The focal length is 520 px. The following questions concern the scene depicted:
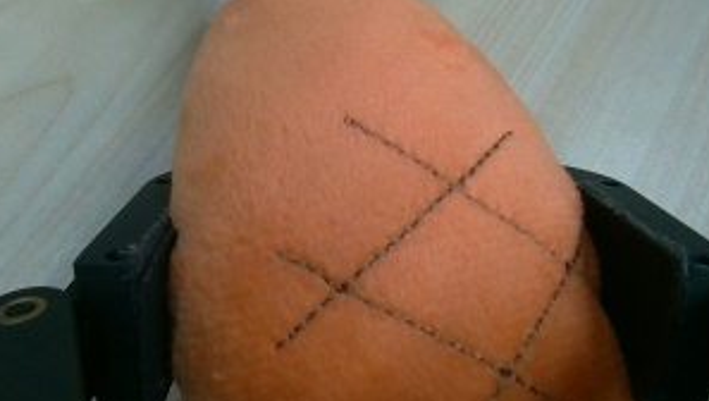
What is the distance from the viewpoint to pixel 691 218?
0.135m

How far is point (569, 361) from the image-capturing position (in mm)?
71

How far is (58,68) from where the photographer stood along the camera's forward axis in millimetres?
123

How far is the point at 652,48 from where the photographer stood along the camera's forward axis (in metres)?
0.147

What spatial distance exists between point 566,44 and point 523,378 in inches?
4.23

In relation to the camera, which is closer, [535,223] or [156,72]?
[535,223]

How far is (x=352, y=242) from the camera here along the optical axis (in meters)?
0.066

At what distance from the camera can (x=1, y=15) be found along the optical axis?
0.125 meters

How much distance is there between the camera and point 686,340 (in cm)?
7.0

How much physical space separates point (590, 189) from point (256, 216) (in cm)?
5.5

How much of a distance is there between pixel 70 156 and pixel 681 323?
12.2 cm

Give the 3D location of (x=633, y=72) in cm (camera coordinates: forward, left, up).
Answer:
(14.4, -7.7, 3.6)

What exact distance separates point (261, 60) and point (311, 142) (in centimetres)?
1.6

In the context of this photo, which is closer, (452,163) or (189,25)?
(452,163)

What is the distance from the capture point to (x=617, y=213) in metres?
0.080

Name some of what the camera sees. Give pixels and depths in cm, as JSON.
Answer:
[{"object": "orange plush toy", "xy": [366, 275], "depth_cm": 6.5}]

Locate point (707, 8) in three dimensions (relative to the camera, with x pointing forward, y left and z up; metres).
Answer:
(0.153, -0.105, 0.057)
